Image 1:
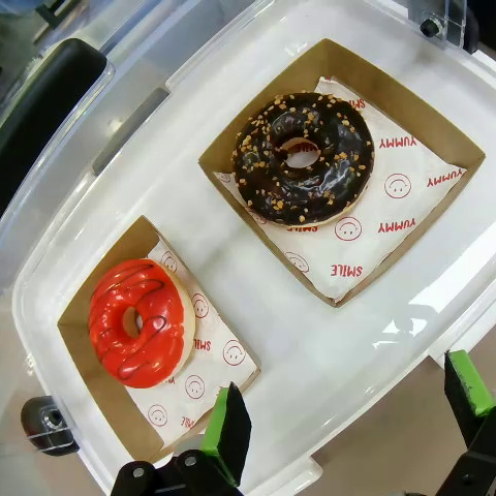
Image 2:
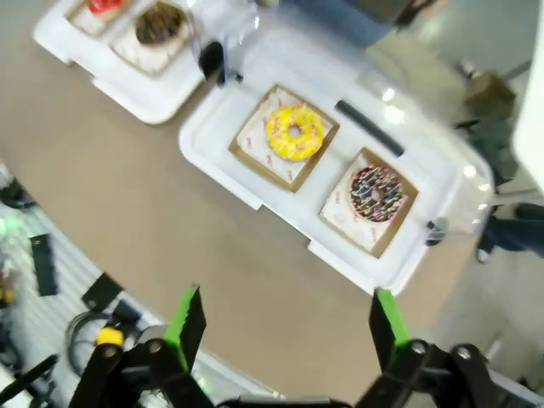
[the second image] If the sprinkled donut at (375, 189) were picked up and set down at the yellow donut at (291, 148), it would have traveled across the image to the left.
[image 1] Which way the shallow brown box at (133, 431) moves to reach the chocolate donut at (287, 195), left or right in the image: right.
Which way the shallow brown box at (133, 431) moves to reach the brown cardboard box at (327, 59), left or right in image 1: right.
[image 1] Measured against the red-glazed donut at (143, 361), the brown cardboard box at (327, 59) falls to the right in the image.
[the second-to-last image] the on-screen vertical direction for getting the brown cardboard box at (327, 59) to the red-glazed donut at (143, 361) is down
